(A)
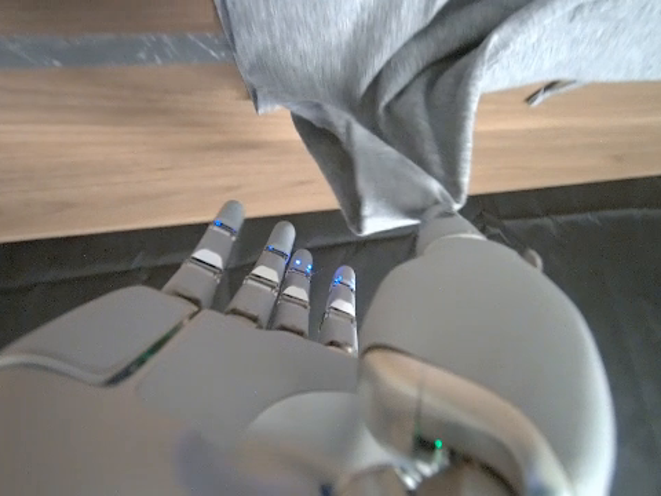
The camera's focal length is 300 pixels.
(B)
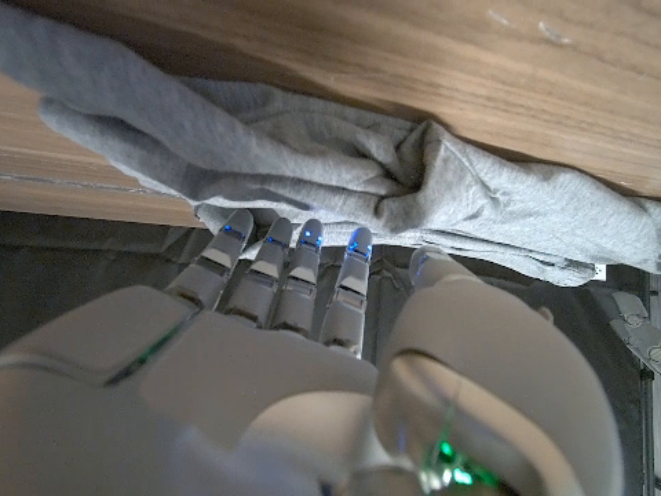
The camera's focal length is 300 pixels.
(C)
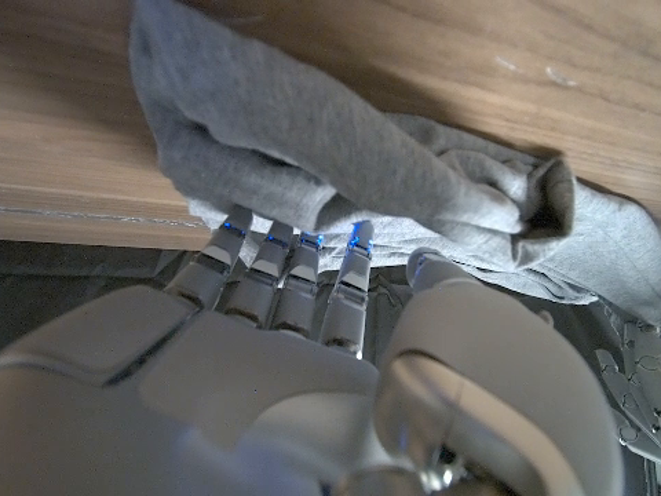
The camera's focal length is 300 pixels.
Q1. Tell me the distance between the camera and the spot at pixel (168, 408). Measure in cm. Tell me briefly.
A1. Somewhere near 5 centimetres.

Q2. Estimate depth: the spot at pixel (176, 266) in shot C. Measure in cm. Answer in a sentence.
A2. The spot at pixel (176, 266) in shot C sits about 52 centimetres away.

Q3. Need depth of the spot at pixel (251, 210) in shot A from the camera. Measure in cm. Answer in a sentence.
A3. Its depth is about 39 centimetres.

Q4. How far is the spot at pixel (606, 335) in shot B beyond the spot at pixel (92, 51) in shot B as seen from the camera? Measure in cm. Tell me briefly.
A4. 77 centimetres.

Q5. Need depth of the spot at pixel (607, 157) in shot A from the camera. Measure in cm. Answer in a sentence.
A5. The spot at pixel (607, 157) in shot A sits about 45 centimetres away.

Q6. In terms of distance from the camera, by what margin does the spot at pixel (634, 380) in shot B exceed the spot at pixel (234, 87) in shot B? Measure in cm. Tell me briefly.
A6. 74 centimetres, approximately.

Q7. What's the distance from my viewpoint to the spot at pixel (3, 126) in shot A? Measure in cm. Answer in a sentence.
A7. I'd estimate 19 centimetres.

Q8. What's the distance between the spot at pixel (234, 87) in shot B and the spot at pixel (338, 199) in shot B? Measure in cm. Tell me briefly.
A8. Close to 5 centimetres.

